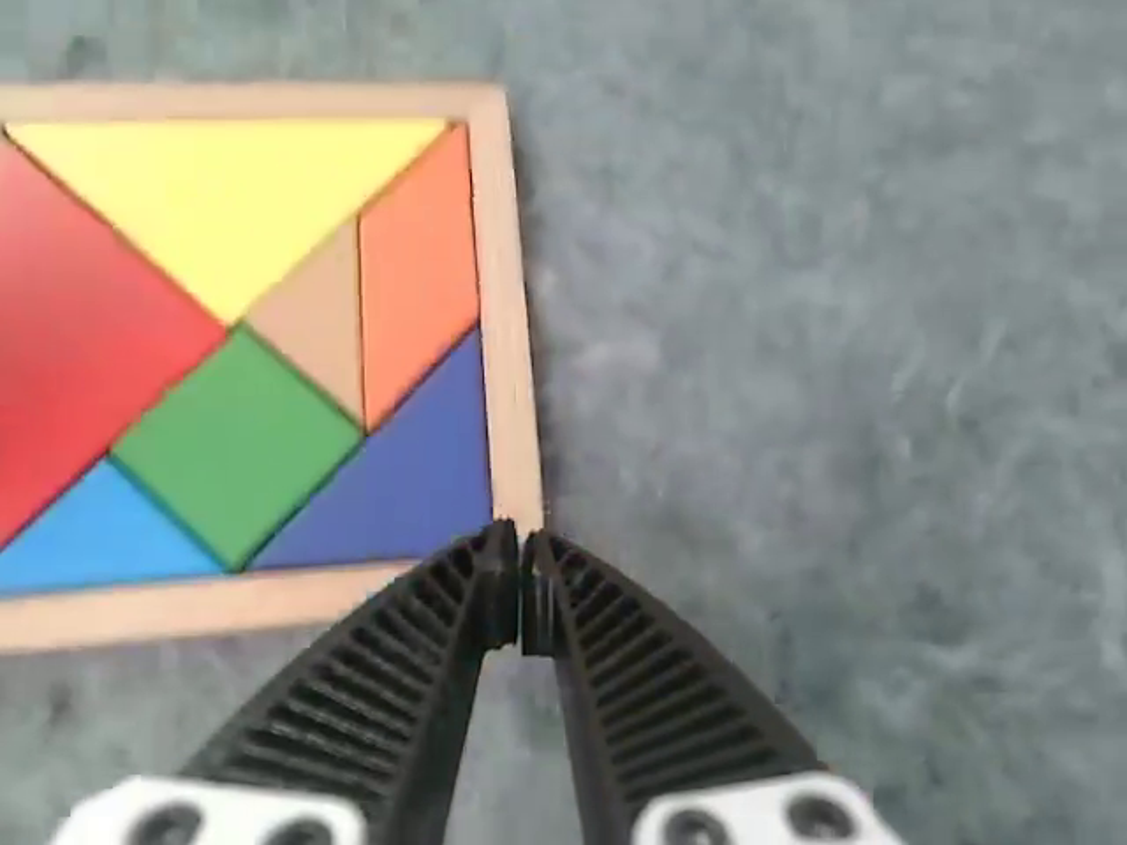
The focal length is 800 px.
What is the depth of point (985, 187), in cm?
20.9
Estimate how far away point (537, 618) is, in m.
0.117
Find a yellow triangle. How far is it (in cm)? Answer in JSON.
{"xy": [224, 201], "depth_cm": 17.9}
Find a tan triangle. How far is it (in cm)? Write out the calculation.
Pixel: (307, 317)
Endpoints: (249, 323), (358, 320)
Apparent span = sqrt((358 - 249)**2 + (323 - 320)**2) = 109 px
Actual span ~ 2.3 cm
Depth = focal length * actual span / apparent span = 800 * 2.3 / 109 = 16.9 cm
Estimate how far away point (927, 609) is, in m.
0.174
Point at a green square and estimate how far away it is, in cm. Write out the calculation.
Pixel: (243, 439)
Endpoints: (172, 512), (301, 377)
Apparent span = sqrt((301 - 172)**2 + (512 - 377)**2) = 187 px
Actual span ~ 3.7 cm
Depth = focal length * actual span / apparent span = 800 * 3.7 / 187 = 15.8 cm
